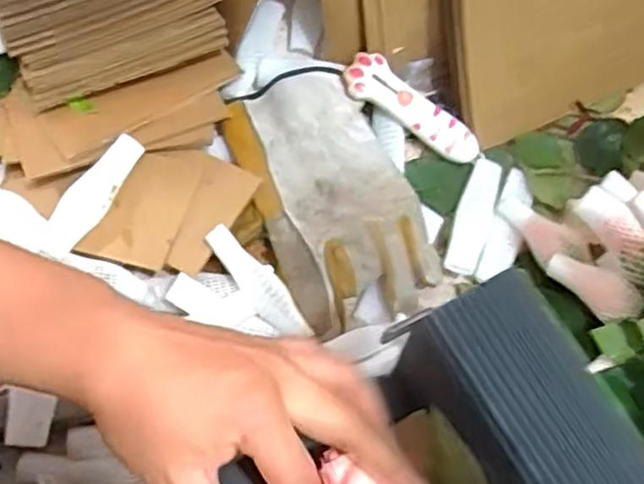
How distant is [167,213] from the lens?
16.87 inches

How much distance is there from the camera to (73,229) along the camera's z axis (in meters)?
0.424

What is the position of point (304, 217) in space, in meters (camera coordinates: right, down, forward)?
(-0.011, -0.016, 0.434)

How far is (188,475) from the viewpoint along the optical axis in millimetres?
260

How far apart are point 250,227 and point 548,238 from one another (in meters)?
0.197

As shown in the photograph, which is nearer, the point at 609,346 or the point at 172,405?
the point at 172,405

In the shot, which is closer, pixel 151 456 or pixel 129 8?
pixel 151 456

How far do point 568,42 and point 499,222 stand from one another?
0.135 metres

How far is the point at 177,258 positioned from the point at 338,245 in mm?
102

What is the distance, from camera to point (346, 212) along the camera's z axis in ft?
1.440

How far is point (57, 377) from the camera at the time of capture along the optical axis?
0.261 metres

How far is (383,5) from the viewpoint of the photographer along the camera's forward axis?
1.534 ft

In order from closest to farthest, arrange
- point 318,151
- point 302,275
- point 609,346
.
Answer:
point 609,346, point 302,275, point 318,151

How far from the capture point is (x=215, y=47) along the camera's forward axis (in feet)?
1.573

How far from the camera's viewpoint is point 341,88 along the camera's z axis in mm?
476

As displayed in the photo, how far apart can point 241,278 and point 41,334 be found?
158 millimetres

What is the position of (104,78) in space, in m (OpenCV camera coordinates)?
(-0.152, -0.114, 0.461)

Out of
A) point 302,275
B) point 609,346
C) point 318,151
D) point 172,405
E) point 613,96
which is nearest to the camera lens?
point 172,405

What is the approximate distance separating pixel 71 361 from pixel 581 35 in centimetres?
39.2

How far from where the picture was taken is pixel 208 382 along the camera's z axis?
0.857 feet

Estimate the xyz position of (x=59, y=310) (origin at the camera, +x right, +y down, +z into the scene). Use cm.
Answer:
(-10.6, 2.8, 26.8)

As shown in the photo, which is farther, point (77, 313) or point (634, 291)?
point (634, 291)

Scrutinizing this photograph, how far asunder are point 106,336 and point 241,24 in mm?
286
